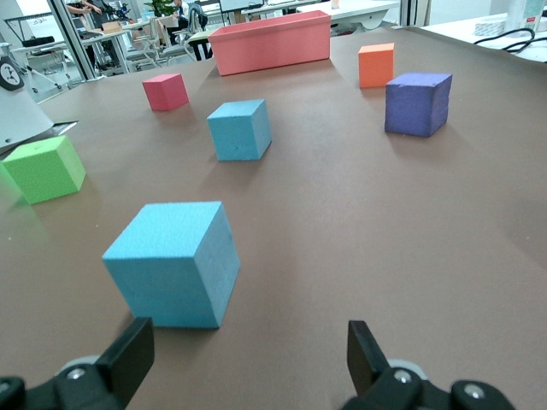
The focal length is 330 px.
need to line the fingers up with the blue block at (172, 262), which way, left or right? left
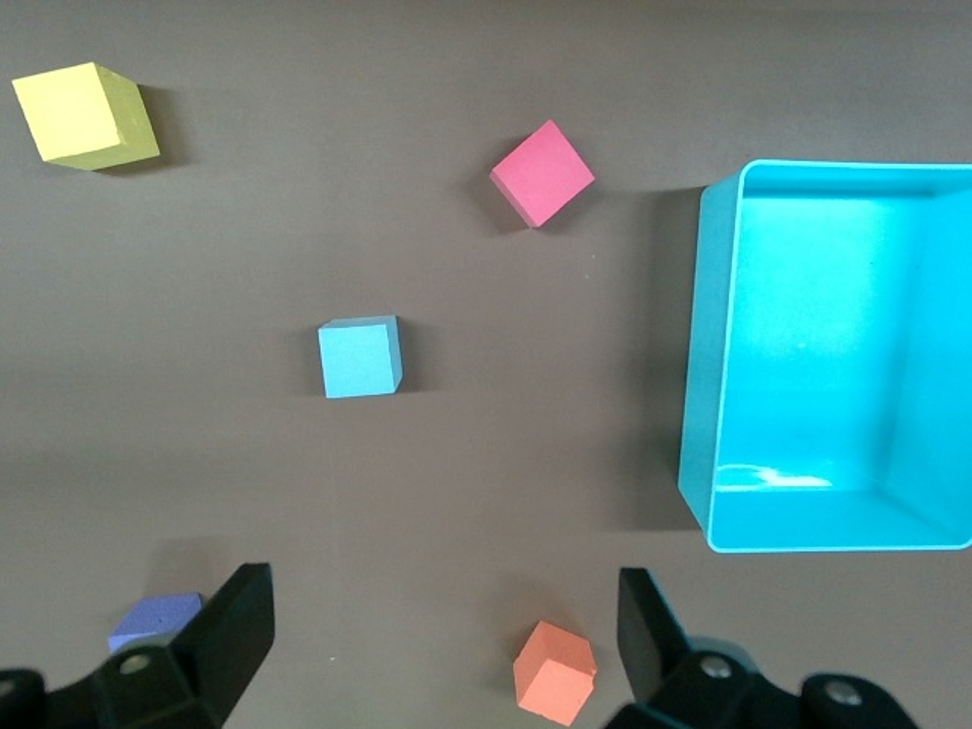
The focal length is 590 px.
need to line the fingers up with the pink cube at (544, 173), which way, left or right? right
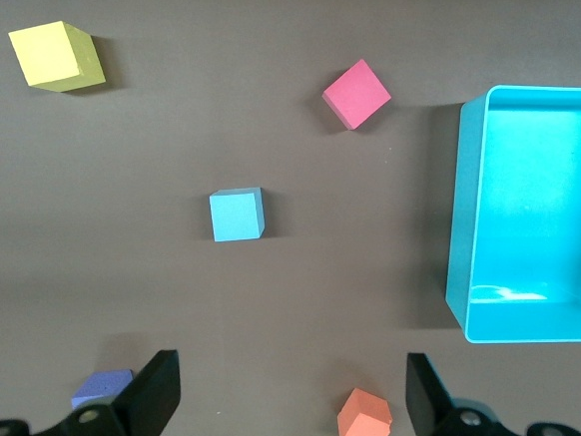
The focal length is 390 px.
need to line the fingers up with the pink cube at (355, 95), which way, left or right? right
